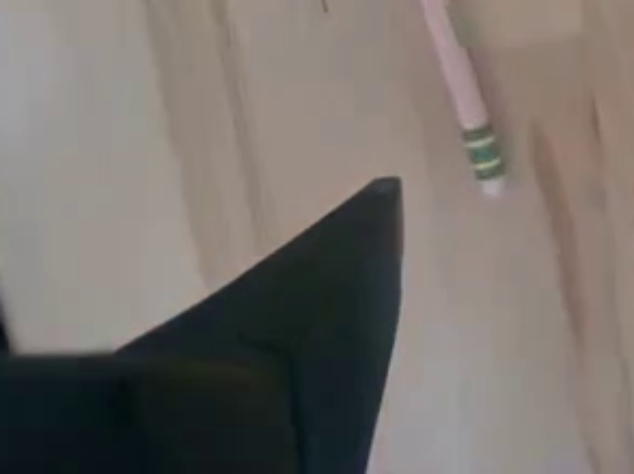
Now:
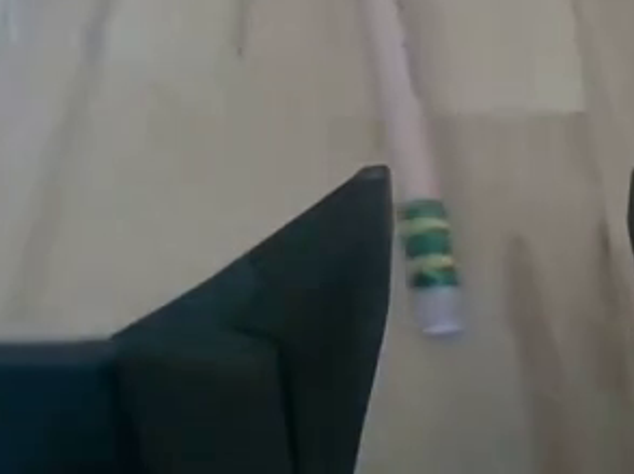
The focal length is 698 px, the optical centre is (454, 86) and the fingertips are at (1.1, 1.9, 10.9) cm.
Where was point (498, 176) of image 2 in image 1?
[523, 96]
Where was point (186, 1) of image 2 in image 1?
out of view
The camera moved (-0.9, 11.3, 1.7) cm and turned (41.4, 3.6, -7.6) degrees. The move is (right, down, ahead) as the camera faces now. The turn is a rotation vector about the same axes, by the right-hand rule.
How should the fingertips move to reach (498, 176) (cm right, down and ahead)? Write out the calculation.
Match in image 1: (523, 96)
Lens distortion: small
With the camera's turn undone = (523, 96) rotated by (-41.4, -3.6, 7.6) degrees = (448, 727)
Parallax in y = 727 - 176 = 551 px
Pixels from centre = 727 - 86 = 641 px
Depth = (focal length × move down - pixels from centre × move ahead) / parallax = (698 × 11.3 - 641 × 1.7) / 551 = (7887.4 - 1089.7) / 551 = 6797.7 / 551 = 12.3 cm
Right of the camera = (x - centre x) × depth / focal length = (498 - 454) × 12.3 / 698 = 0.8 cm
Down from the camera = (y - centre y) × depth / focal length = (176 - 86) × 12.3 / 698 = 1.6 cm
Offset = (right, down, depth) - fingertips = (0.8, 1.6, 12.3) - (1.1, 1.9, 10.9) = (-0.3, -0.3, 1.4) cm
Is that point where the fingertips would close? maybe
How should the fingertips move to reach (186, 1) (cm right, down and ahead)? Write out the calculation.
Match in image 1: out of view, so can't triangulate
Depth ≈ 14.6 cm
Right of the camera = (x - centre x) × depth / focal length = (186 - 454) × 14.6 / 698 = -5.6 cm
Down from the camera = (y - centre y) × depth / focal length = (1 - 86) × 14.6 / 698 = -1.8 cm
Offset = (right, down, depth) - fingertips = (-5.6, -1.8, 14.6) - (1.1, 1.9, 10.9) = (-6.7, -3.7, 3.7) cm
Is that point where the fingertips would close? no
